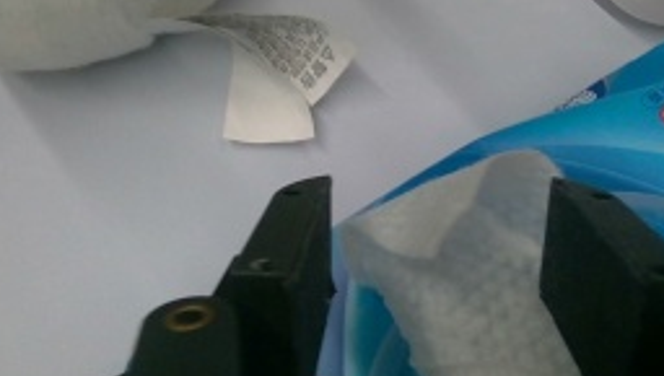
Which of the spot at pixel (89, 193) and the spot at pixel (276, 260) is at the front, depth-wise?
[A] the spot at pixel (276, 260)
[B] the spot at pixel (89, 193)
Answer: [A]
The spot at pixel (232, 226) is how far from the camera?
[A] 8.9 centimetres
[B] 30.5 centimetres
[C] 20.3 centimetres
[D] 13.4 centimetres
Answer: [C]
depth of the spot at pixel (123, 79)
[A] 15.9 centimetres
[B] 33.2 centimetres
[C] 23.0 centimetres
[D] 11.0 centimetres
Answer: [C]
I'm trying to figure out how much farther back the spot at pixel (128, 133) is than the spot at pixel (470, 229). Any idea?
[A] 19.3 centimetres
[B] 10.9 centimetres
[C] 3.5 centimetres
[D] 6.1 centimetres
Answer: [B]
